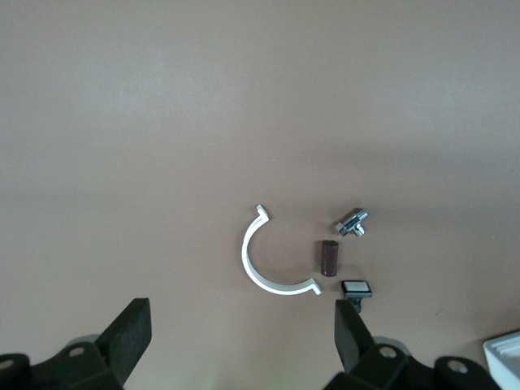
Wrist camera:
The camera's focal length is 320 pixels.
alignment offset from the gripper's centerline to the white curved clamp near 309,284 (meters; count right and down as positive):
[+0.098, +0.134]
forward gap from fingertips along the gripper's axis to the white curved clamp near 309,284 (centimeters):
41.0
